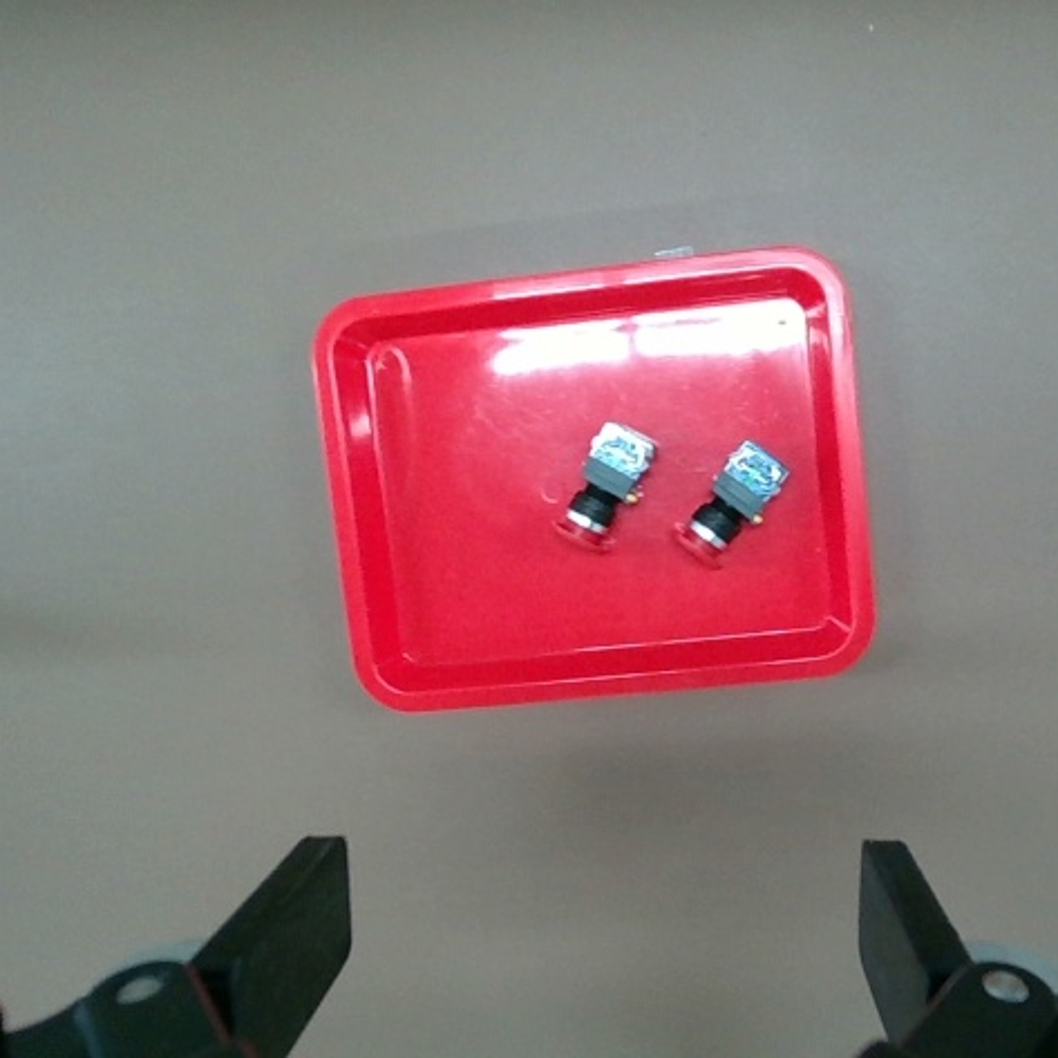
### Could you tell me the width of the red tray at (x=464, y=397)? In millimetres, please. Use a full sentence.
The estimated width of the red tray at (x=464, y=397) is 338 millimetres.

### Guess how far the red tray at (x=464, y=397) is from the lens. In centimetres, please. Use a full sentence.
In camera coordinates, the red tray at (x=464, y=397) has a depth of 57.7 centimetres.

